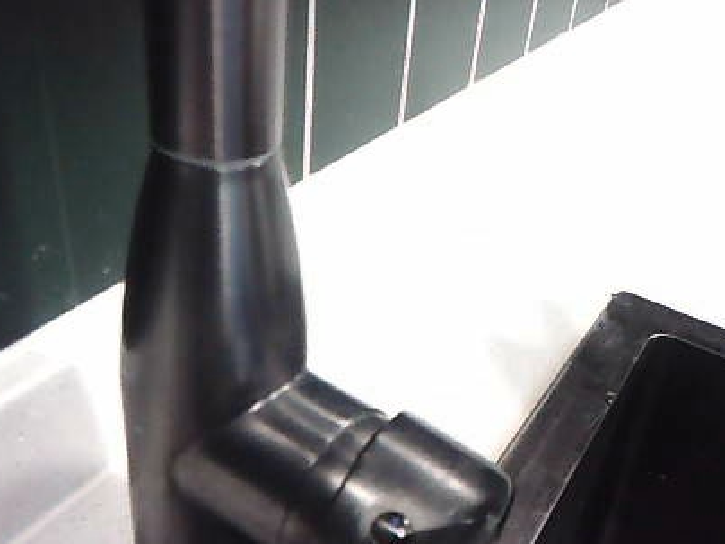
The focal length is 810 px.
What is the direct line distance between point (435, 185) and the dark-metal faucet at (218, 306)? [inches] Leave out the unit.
11.1
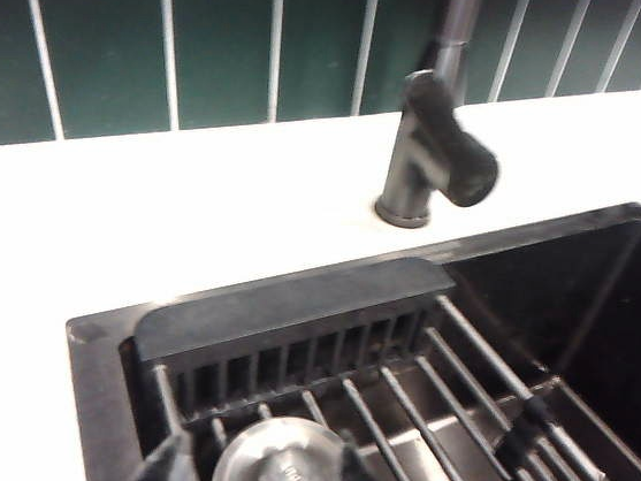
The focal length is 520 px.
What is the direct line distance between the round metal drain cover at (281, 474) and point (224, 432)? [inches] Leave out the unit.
2.5
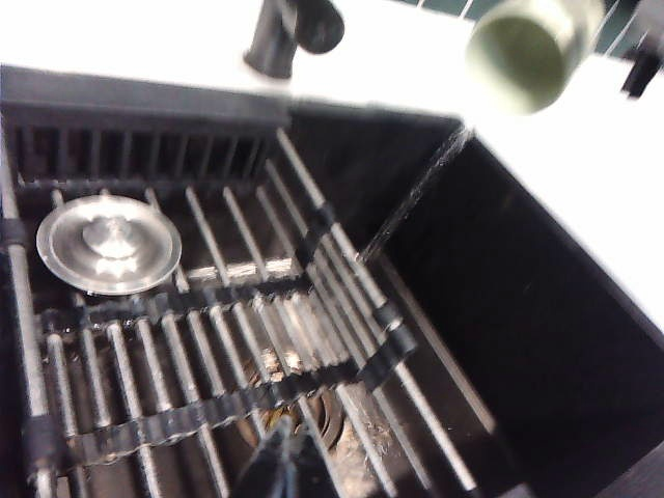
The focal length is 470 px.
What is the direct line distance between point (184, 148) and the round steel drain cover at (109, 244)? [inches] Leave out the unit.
3.8
